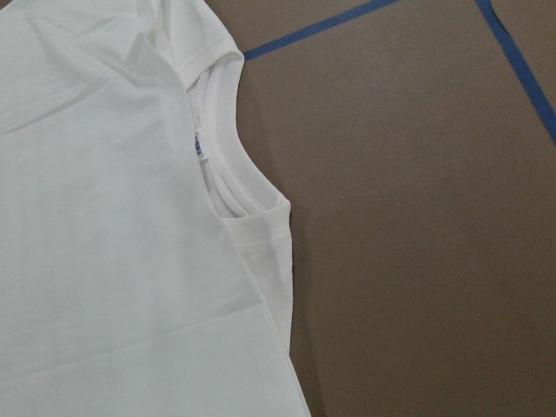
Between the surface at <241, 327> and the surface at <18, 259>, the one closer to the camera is the surface at <241, 327>.
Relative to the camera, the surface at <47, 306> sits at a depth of 32 cm.
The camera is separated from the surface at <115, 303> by 31 cm.
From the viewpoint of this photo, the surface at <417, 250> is 27 cm away.
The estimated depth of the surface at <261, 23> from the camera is 36 cm.
